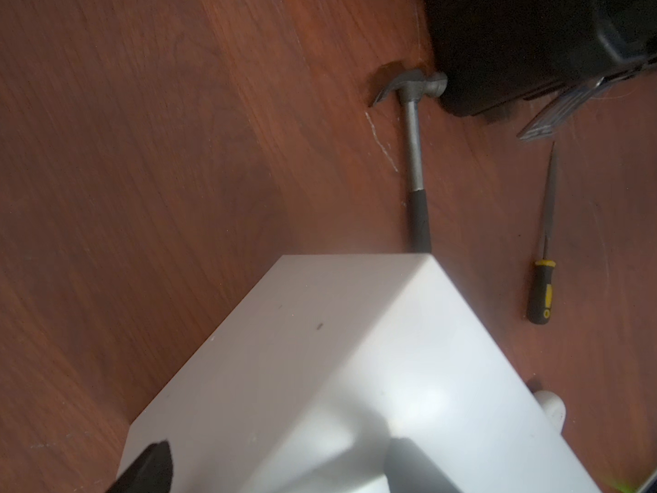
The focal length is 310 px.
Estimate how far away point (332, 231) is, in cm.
24.6
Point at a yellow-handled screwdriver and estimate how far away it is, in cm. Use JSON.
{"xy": [543, 269], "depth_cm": 31.6}
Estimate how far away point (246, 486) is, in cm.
9.3
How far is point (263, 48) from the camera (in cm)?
22.1
